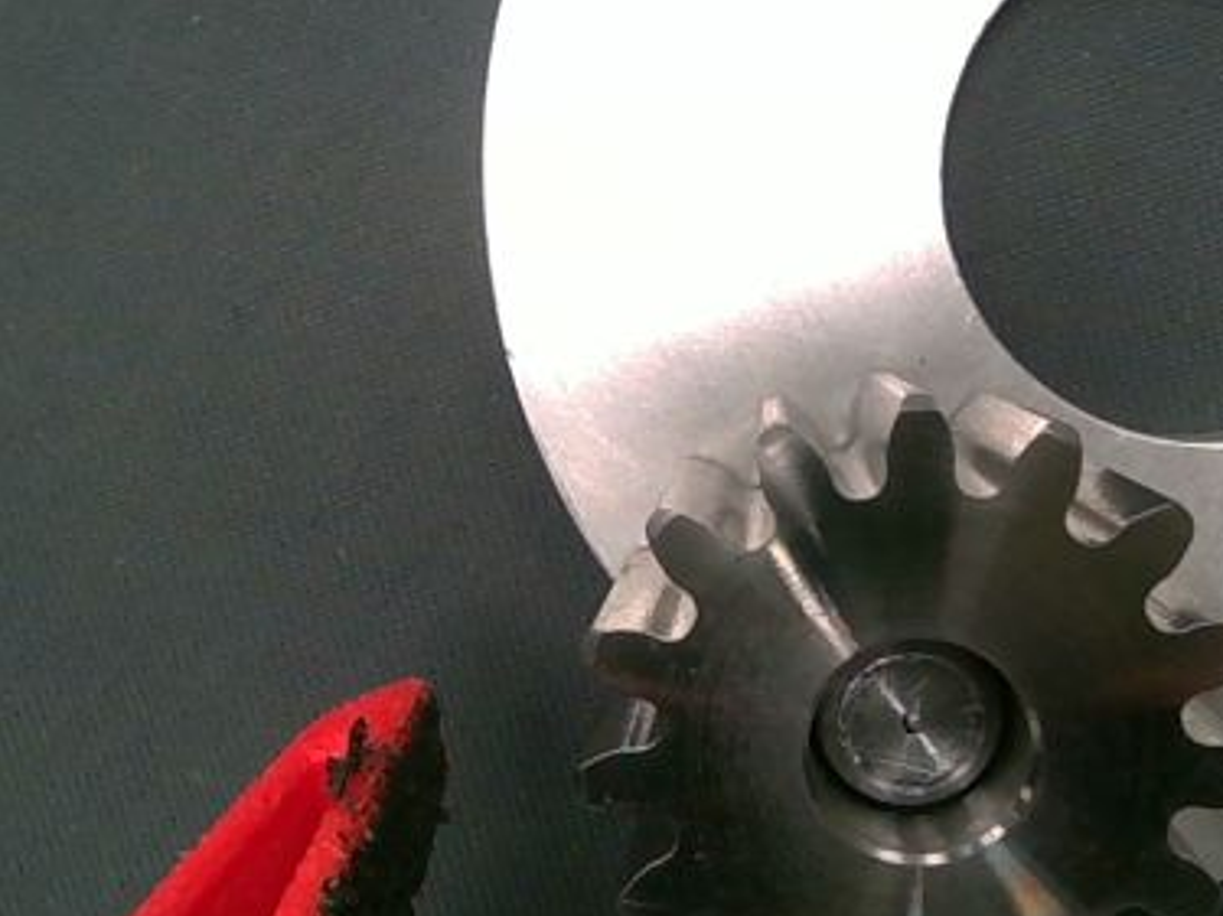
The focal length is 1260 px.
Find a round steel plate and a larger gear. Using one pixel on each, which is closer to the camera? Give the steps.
Round steel plate: at (725, 115), depth ≈ 11.8 cm
Larger gear: at (921, 748), depth ≈ 9.1 cm
Comparison: 9.1 < 11.8
Answer: larger gear
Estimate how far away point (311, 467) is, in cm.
12.7
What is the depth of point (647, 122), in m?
0.118
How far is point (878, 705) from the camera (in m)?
0.090
